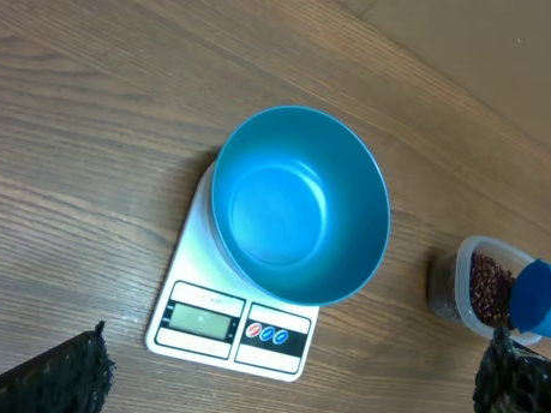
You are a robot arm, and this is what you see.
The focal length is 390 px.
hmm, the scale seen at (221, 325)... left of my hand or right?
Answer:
Left.
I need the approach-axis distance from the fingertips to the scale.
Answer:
0.198 m.
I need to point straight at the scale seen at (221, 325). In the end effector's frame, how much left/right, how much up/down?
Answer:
Left 0.071 m, down 0.168 m.
